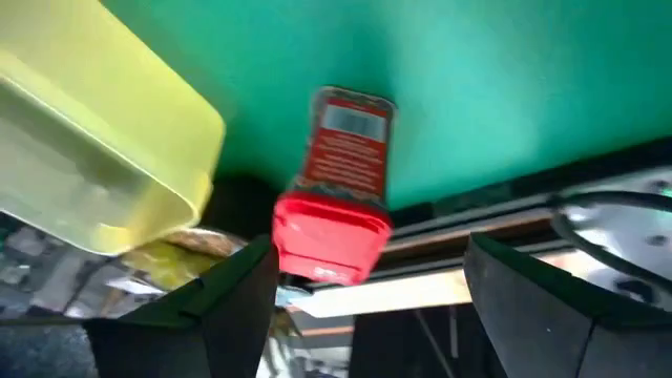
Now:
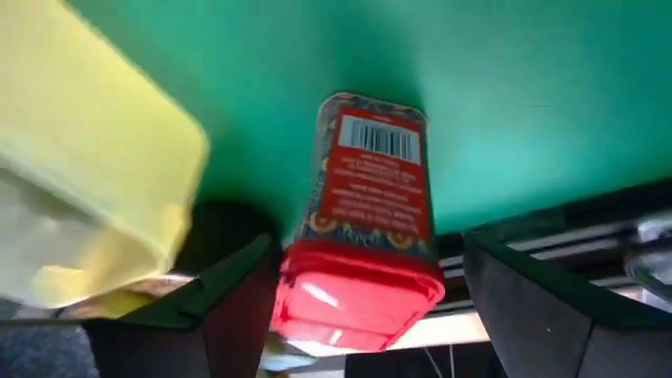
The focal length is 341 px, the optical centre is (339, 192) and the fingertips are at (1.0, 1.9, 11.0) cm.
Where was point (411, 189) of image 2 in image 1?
[373, 160]
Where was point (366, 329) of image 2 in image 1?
[339, 262]
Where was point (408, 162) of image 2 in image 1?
[374, 140]
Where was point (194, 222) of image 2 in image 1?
[214, 190]
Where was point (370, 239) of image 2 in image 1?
[337, 192]
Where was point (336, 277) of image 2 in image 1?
[313, 218]
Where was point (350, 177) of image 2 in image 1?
[328, 151]
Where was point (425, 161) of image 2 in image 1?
[388, 140]
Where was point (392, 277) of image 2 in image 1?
[350, 218]
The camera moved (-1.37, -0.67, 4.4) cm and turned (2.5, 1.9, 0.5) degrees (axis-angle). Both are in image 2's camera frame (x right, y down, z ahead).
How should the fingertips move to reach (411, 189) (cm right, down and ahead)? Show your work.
Match in image 1: (373, 160)
Lens distortion: small
Corrected for the turn = (373, 160) rotated by (-2.5, -1.9, -0.5) degrees = (361, 175)
Shift in x = 361 - 411 = -50 px
Pixels from centre = 361 - 339 = 22 px
Depth = (focal length · move right - pixels from centre · move ahead) / shift = (341 · (-1.37) - 22 · 4.4) / (-50) = (-467.17 - 96.8) / (-50) = -563.97 / (-50) = 11.3 cm
Right of the camera = (x - centre x) · depth / focal length = (411 - 339) · 11.3 / 341 = 2.4 cm
Down from the camera = (y - centre y) · depth / focal length = (189 - 192) · 11.3 / 341 = -0.1 cm
Offset = (right, down, depth) - fingertips = (2.4, -0.1, 11.3) - (1.0, 1.9, 11.0) = (1.4, -2.0, 0.3) cm
Between the fingers? maybe
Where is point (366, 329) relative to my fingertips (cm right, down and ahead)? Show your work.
Match in image 1: (339, 262)
Lens distortion: small
Corrected for the turn = (339, 262) rotated by (-2.5, -1.9, -0.5) degrees = (328, 278)
Shift in y = 278 - 329 = -51 px
Pixels from centre = 278 - 192 = 86 px
Depth = (focal length · move down - pixels from centre · move ahead) / shift = (341 · (-0.67) - 86 · 4.4) / (-51) = (-228.47 - 378.4) / (-51) = -606.87 / (-51) = 11.9 cm
Right of the camera = (x - centre x) · depth / focal length = (366 - 339) · 11.9 / 341 = 0.9 cm
Down from the camera = (y - centre y) · depth / focal length = (329 - 192) · 11.9 / 341 = 4.8 cm
Offset = (right, down, depth) - fingertips = (0.9, 4.8, 11.9) - (1.0, 1.9, 11.0) = (-0.1, 2.9, 0.9) cm
Between the fingers? no
